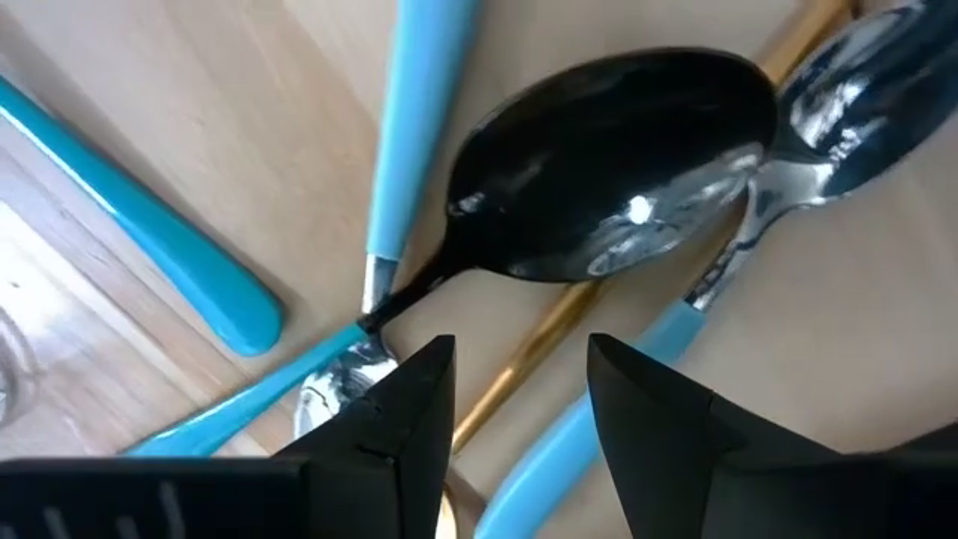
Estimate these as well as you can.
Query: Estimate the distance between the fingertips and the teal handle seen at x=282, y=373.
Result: The fingertips are 6.7 centimeters from the teal handle seen at x=282, y=373.
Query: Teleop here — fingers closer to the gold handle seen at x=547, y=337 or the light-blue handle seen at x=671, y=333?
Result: That would be the gold handle.
